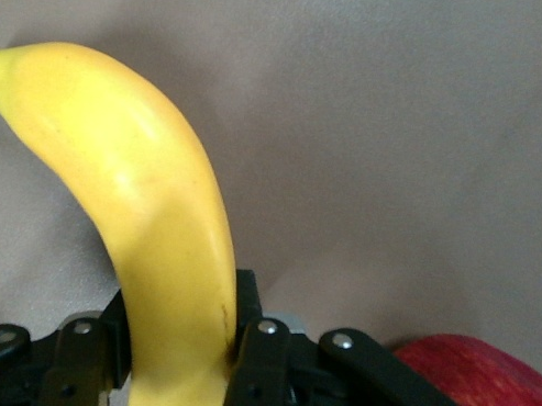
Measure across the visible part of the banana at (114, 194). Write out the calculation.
Physical size ≈ 11.2 cm
Edges: (18, 47), (228, 369)
Size in the image = √((228 - 18)² + (369 - 47)²) = 384 px
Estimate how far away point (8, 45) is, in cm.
16.7
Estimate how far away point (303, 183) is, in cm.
16.8
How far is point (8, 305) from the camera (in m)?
0.171
